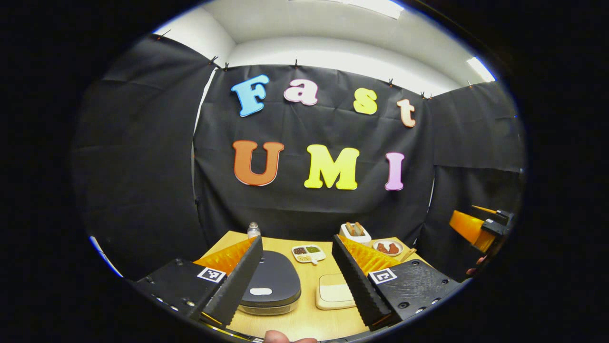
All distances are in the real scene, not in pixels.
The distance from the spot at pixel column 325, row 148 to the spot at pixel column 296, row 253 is 68.1 cm.
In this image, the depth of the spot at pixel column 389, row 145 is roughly 90.2 cm.
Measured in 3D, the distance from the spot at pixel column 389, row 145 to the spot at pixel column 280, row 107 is 77.4 cm.
